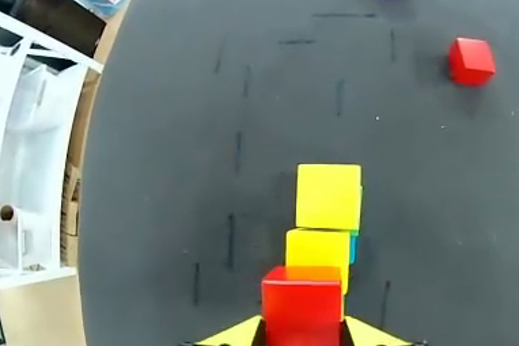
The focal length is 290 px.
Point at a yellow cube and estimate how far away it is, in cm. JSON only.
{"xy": [330, 186], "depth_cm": 13.3}
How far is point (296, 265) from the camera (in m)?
0.134
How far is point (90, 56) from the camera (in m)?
1.124
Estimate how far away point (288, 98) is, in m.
0.229
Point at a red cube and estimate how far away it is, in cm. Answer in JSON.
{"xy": [303, 297], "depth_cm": 10.5}
